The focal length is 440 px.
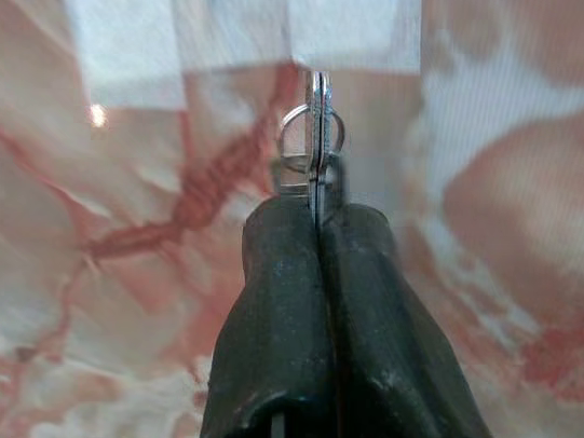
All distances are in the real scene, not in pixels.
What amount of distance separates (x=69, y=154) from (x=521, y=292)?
0.156 m

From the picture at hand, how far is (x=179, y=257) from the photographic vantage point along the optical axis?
159 mm

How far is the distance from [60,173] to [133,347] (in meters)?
0.080

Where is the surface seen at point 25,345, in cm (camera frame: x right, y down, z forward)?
(-12.4, 5.9, 20.0)

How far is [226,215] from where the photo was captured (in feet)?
0.483

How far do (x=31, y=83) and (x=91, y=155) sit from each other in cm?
2.9

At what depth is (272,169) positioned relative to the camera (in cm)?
13.6

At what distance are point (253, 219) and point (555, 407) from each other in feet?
0.432

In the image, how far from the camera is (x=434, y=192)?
129 mm

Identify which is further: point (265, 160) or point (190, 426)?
point (190, 426)

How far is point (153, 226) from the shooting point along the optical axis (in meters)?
0.155

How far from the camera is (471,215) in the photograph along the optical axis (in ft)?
0.427

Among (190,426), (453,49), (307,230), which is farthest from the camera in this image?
(190,426)

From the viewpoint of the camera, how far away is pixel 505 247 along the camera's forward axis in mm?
133

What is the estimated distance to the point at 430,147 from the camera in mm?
123

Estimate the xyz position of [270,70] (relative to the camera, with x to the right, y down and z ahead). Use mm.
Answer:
(-6, -42, 122)

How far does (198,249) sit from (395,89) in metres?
0.086

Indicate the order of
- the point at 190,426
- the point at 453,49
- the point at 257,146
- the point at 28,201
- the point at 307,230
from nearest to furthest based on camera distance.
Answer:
the point at 307,230, the point at 453,49, the point at 257,146, the point at 28,201, the point at 190,426

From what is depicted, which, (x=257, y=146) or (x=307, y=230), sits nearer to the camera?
(x=307, y=230)

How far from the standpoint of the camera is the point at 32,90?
0.140m

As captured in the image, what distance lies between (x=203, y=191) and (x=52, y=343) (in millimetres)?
114

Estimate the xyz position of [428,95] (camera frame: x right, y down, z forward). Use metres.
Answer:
(0.037, -0.033, 0.117)

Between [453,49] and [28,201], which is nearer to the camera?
[453,49]
